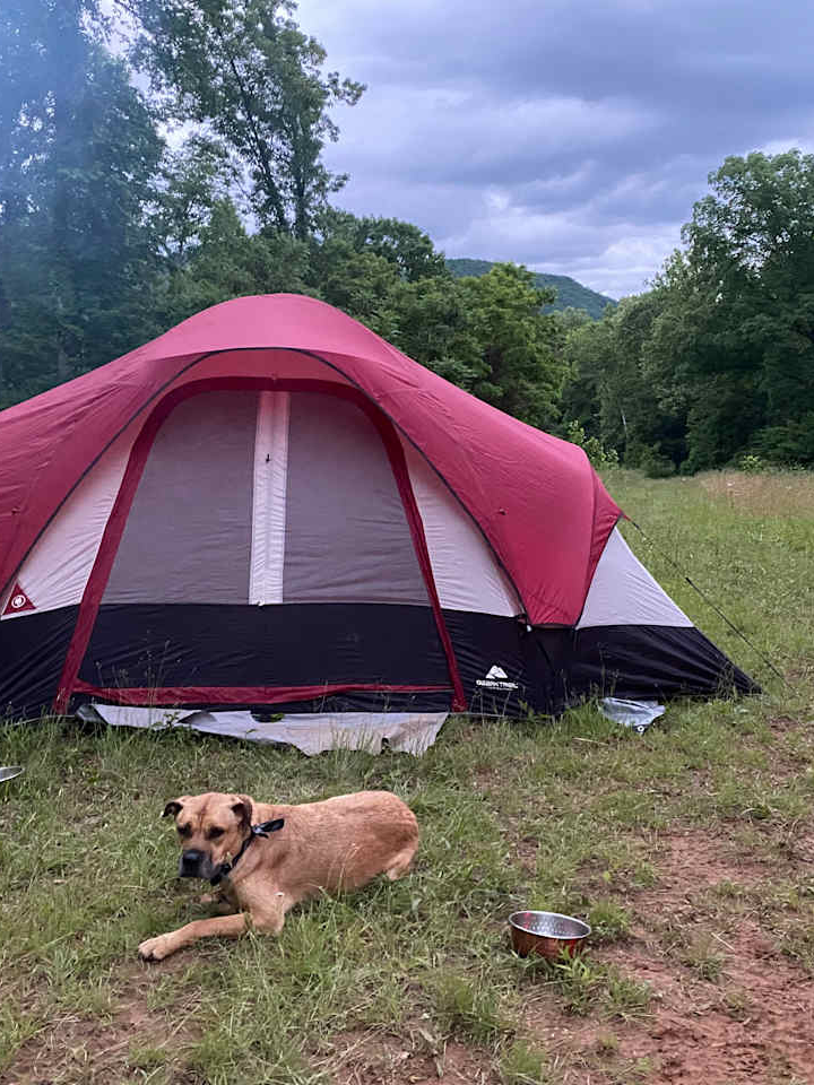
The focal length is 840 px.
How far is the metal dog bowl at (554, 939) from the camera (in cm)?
262.5
